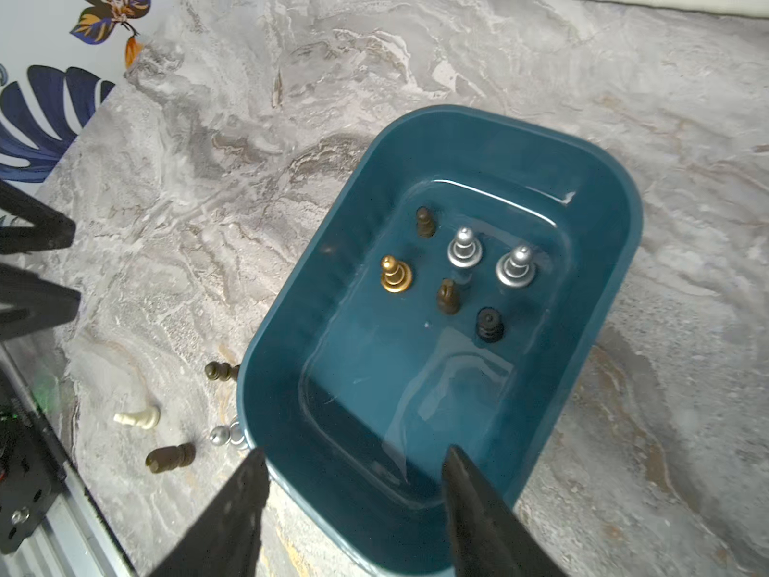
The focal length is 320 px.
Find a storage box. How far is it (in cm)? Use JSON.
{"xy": [485, 144], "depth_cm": 22.2}
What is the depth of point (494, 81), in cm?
28.8
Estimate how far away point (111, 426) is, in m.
0.30
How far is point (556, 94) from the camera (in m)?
0.27
